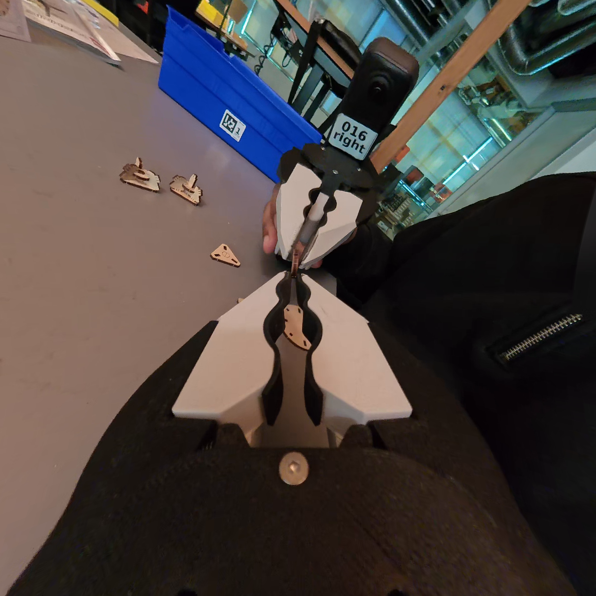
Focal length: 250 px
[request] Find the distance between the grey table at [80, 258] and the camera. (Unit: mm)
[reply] Approximately 156mm.
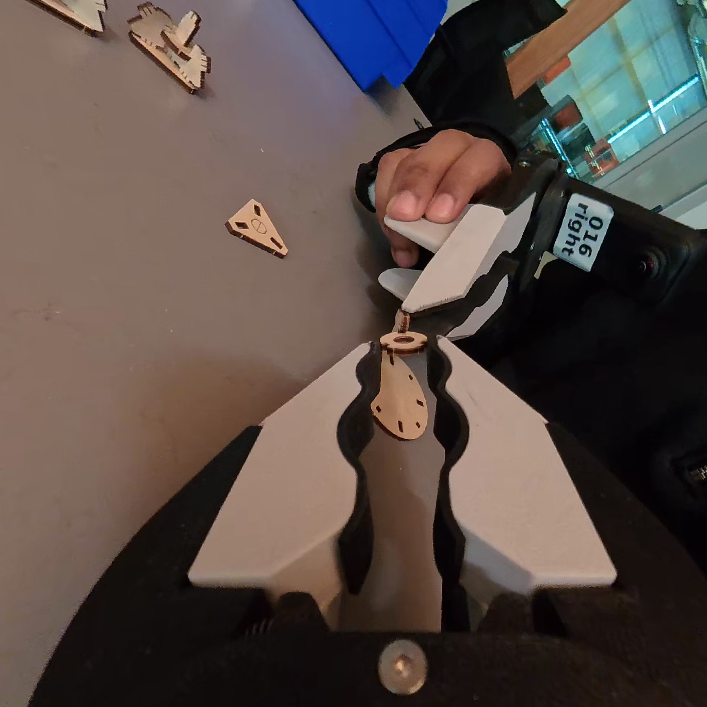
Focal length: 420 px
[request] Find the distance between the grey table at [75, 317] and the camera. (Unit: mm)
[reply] Approximately 129mm.
